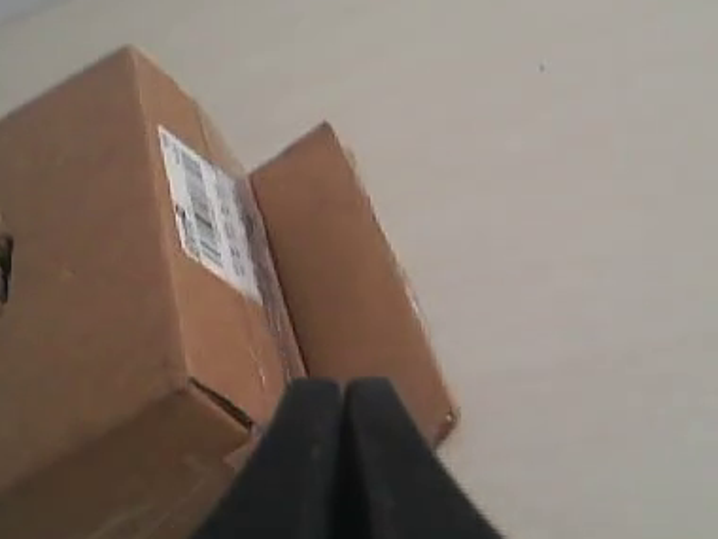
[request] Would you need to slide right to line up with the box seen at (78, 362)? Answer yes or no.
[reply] no
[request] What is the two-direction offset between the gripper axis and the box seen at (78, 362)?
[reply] 79 millimeters to the left / 82 millimeters down
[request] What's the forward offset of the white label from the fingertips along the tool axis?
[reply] approx. 217 millimeters
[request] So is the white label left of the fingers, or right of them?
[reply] left
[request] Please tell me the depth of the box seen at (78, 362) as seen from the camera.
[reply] approx. 295 millimeters
